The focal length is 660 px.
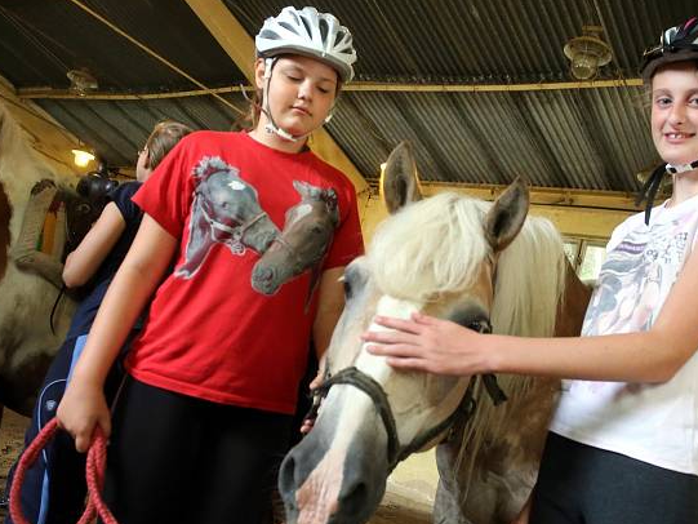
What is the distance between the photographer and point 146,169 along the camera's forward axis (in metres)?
2.48

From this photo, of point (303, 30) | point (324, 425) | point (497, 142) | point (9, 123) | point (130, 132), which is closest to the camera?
point (324, 425)

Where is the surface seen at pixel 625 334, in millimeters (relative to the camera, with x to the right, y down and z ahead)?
(451, 119, 1039)

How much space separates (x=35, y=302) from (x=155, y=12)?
5.81 metres

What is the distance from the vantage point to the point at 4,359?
231cm

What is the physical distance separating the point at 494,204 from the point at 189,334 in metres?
0.70

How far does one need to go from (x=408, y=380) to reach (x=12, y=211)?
188 centimetres

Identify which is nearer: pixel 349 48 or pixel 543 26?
pixel 349 48

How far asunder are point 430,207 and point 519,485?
0.77 m

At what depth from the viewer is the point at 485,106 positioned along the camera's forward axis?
22.6 feet

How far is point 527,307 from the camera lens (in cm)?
148

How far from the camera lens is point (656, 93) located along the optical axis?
1.29m

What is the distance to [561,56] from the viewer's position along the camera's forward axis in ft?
19.4

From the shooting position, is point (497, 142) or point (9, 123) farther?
point (497, 142)

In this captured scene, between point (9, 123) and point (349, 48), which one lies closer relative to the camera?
point (349, 48)

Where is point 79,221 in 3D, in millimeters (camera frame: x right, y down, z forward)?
(-1020, -153, 2578)

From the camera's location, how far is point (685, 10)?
15.7 feet

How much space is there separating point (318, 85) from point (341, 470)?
92cm

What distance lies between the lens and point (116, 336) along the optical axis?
1.43 metres

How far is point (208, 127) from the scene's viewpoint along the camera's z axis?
9282 millimetres

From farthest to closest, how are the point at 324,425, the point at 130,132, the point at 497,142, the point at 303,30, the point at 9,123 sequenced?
the point at 130,132 > the point at 497,142 > the point at 9,123 > the point at 303,30 > the point at 324,425

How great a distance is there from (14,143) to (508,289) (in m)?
2.03

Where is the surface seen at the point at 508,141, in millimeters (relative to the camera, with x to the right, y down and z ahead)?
(1792, -1347, 7243)
